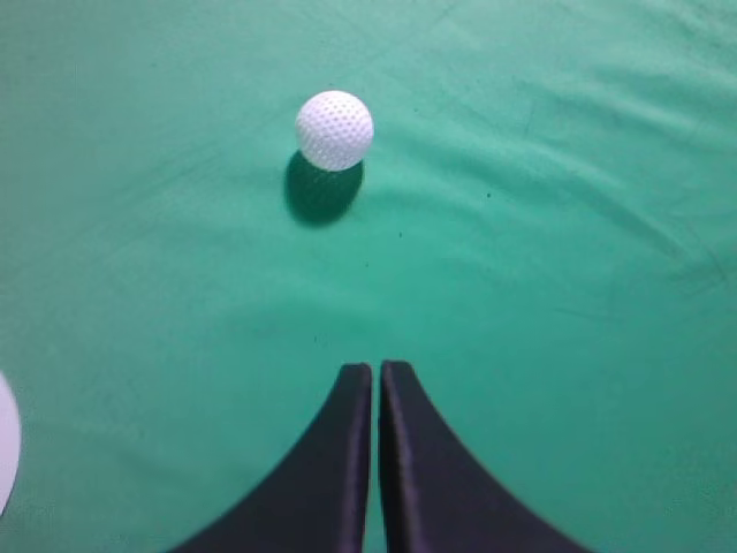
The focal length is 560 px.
The horizontal offset in the image from the tool tip to the round white plate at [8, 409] is 17 centimeters left.
The horizontal offset in the image from the tool tip to the white dimpled ball at [334, 121] is 2 centimeters left.
In the pointing direction, the distance still to close between the jaws and the round white plate is 12 centimeters.
Along the tool axis, the white dimpled ball at [334, 121] sits beyond the tool tip by 18 centimeters.
